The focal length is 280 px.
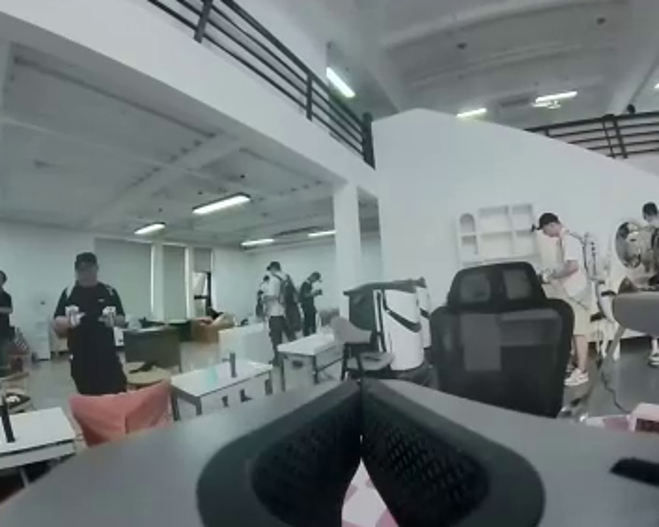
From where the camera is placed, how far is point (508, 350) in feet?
2.901

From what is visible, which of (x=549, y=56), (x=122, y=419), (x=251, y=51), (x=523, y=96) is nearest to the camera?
(x=122, y=419)

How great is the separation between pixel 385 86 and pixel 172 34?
17.007ft

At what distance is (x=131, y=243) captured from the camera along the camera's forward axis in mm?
6102

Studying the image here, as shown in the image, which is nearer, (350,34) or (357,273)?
(357,273)

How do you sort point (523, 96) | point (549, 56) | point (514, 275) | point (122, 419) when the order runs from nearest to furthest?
point (514, 275) < point (122, 419) < point (549, 56) < point (523, 96)

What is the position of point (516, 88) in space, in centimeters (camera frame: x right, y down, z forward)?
(525.1, -496.3, 614.3)

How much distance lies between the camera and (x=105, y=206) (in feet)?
14.490

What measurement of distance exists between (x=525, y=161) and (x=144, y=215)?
6.727 metres

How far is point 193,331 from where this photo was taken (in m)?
7.361

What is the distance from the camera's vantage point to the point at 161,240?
21.446ft

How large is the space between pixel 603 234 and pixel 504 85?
5981mm

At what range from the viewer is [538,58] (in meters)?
4.887

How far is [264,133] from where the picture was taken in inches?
88.83

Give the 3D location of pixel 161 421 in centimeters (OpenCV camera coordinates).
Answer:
(-119.9, 112.2, 175.6)

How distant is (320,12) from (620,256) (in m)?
5.447

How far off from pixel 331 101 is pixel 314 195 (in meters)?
1.483

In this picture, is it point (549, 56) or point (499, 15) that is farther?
point (549, 56)

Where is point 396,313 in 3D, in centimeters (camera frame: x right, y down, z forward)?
(65.9, 49.7, 273.1)

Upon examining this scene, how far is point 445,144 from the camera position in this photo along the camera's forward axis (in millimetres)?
3774

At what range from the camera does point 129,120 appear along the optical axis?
2.171 m

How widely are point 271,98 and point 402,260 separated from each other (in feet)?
9.034

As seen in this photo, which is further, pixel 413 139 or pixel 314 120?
pixel 413 139
